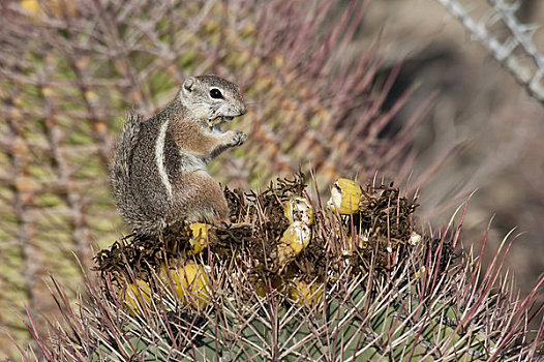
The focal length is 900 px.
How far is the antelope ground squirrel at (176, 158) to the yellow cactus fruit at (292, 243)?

~92 mm

